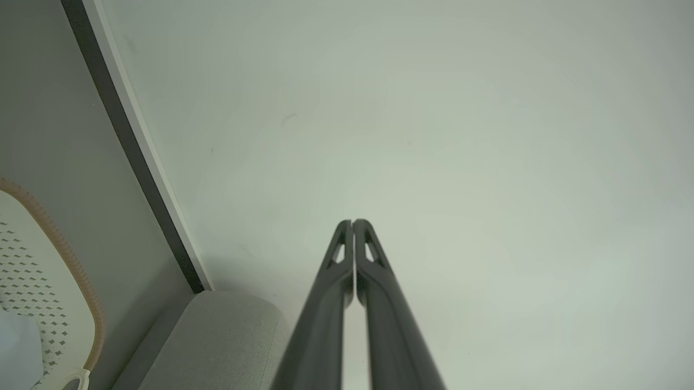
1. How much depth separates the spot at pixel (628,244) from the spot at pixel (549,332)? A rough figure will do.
9 inches
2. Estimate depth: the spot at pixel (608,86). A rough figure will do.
18 inches
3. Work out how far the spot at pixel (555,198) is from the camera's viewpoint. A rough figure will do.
24 inches
